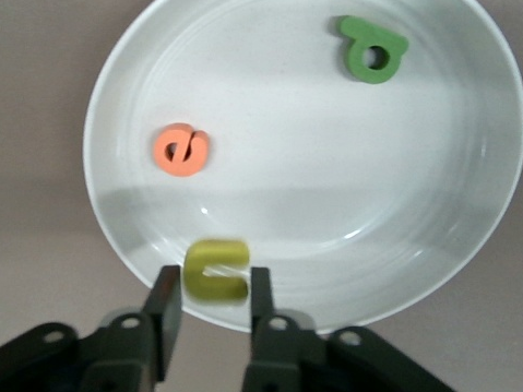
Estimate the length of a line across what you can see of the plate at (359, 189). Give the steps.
Real size ≈ 19.1 cm
Edge pixels: (101, 72), (515, 182)
Size in pixels = √((515 − 101)² + (182 − 72)²) = 428 px
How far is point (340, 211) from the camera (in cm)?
22.6
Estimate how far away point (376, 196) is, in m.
0.22
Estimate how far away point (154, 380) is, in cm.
11.7
